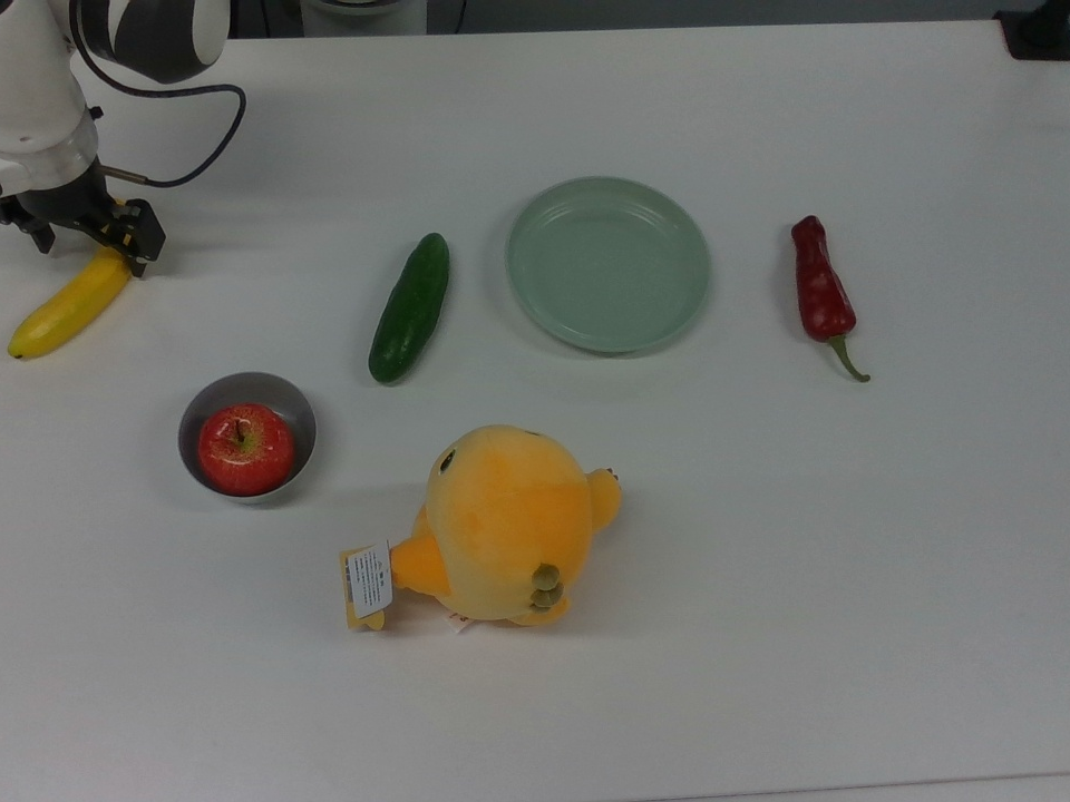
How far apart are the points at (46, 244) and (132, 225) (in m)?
0.14
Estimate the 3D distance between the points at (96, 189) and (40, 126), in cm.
11.0
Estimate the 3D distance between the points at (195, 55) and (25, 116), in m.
0.13
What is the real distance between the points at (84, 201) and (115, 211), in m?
0.04
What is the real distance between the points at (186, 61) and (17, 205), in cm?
28.2
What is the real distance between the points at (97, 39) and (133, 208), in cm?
17.3
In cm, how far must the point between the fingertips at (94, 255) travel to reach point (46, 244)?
4.4
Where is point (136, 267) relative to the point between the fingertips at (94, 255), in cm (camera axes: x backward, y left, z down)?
2.1, -4.7, 1.5
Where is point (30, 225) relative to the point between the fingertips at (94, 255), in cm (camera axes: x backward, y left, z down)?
5.1, 4.0, -2.0
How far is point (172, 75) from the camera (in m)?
0.74
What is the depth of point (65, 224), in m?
0.89
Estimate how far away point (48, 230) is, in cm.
94.8
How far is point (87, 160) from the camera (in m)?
0.79
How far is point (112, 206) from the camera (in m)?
0.87
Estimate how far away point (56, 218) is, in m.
0.83
